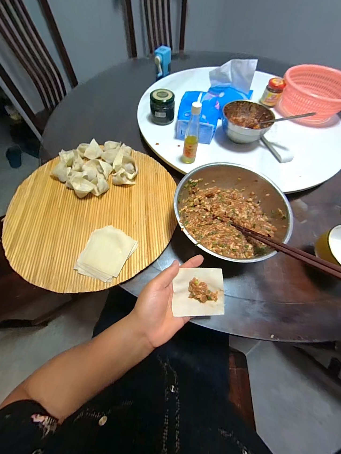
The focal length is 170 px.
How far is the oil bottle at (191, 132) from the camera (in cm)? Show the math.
Endpoints: (197, 101), (187, 164)
Real span ≈ 15.1 cm
Span in the image = √((197 − 187)² + (164 − 101)²) = 64 px
Depth = focal length × real span ÷ span in the image = 170 × 15.1 ÷ 64 = 40.1 cm
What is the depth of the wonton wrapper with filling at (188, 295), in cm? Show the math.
Endpoints: (172, 292), (224, 292)
Real span ≈ 8.4 cm
Span in the image = 224 − 172 = 52 px
Depth = focal length × real span ÷ span in the image = 170 × 8.4 ÷ 52 = 27.5 cm
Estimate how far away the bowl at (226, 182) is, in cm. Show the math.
Endpoints: (174, 212), (292, 213)
Real span ≈ 25.2 cm
Span in the image = √((292 − 174)² + (213 − 212)²) = 118 px
Depth = focal length × real span ÷ span in the image = 170 × 25.2 ÷ 118 = 36.3 cm
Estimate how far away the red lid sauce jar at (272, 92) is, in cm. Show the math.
Endpoints: (280, 77), (266, 106)
Real span ≈ 10.7 cm
Span in the image = √((280 − 266)² + (106 − 77)²) = 32 px
Depth = focal length × real span ÷ span in the image = 170 × 10.7 ÷ 32 = 56.8 cm
